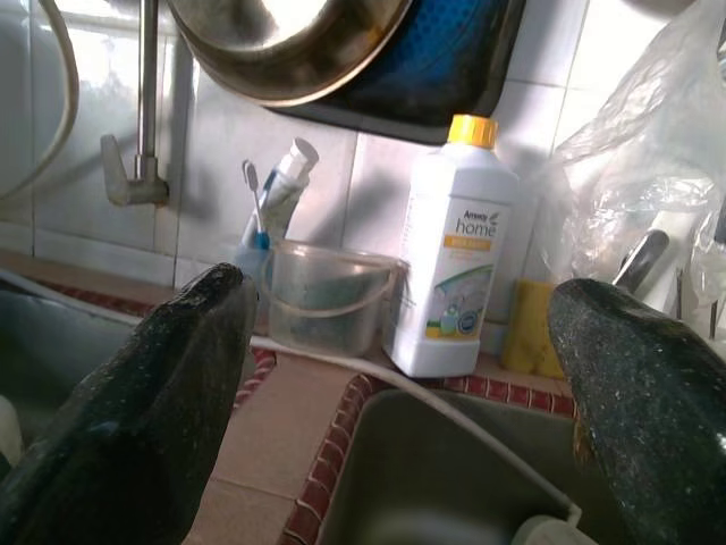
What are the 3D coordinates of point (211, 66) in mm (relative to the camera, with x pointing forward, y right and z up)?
(443, -148, 196)

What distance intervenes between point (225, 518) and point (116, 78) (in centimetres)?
48.1

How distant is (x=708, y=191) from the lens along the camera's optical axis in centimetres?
34.6

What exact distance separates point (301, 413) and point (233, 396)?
0.252 metres

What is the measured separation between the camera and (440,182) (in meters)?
0.377

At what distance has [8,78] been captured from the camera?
52.7 centimetres

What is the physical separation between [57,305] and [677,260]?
58.2cm

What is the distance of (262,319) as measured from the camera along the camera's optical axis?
457 millimetres

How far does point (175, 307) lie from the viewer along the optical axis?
7.3cm

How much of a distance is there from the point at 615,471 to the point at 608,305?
0.029 meters

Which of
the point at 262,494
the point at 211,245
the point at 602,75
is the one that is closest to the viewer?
the point at 262,494

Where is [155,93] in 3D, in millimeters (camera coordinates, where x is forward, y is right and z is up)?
(477, -217, 182)

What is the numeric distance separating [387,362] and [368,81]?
25.9cm

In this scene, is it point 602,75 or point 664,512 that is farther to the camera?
point 602,75

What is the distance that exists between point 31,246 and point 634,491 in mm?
675

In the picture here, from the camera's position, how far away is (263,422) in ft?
1.007

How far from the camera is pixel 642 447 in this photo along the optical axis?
2.76 inches

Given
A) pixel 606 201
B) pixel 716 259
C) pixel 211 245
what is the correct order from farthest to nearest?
pixel 211 245, pixel 606 201, pixel 716 259

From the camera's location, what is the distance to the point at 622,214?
372mm

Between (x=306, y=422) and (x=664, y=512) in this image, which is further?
(x=306, y=422)

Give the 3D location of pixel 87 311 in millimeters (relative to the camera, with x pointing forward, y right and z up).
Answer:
(456, -277, -46)

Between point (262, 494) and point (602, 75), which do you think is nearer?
point (262, 494)

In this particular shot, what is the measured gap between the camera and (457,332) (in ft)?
1.320
